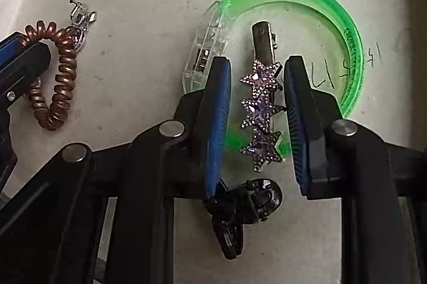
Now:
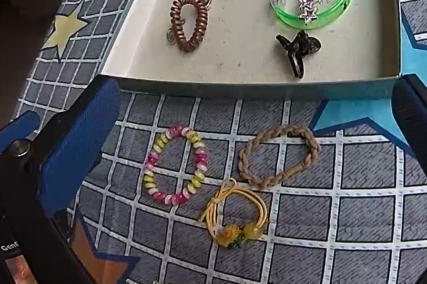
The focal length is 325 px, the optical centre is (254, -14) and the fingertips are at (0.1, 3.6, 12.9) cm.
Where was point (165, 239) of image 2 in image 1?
out of view
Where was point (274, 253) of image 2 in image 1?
out of view
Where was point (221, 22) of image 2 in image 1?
[97, 83]
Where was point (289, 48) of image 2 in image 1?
[216, 211]
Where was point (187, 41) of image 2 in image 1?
[47, 109]
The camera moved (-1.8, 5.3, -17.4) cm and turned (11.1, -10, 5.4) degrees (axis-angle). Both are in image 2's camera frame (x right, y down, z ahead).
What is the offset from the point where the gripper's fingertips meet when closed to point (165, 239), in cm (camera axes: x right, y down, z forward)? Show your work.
Same point in image 1: out of view, so can't triangulate
Depth by eye ≈ 20.0 cm
Right of the camera ≈ -7.4 cm
Down from the camera ≈ 21.1 cm
From the fingertips = (right, down, depth) − fingertips = (-7.4, 21.1, 20.0) − (0.1, 3.6, 12.9) = (-7.5, 17.5, 7.1) cm
Between the fingers? no
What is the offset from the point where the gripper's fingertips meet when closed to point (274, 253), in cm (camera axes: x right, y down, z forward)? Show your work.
Same point in image 1: out of view, so can't triangulate
Depth by eye ≈ 16.8 cm
Right of the camera ≈ 1.4 cm
Down from the camera ≈ 18.6 cm
From the fingertips = (right, down, depth) − fingertips = (1.4, 18.6, 16.8) − (0.1, 3.6, 12.9) = (1.3, 15.0, 3.9) cm
Between the fingers? no
